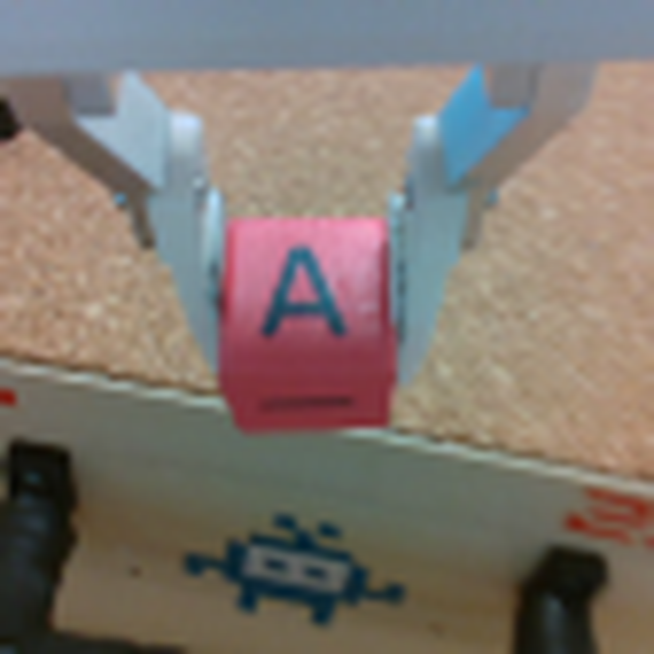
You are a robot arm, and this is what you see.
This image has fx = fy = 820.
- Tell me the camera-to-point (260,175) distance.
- Roughly 33.7 centimetres
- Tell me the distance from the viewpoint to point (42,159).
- Roughly 31.9 centimetres
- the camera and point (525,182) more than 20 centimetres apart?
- Yes
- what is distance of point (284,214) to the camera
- Roughly 32.3 centimetres
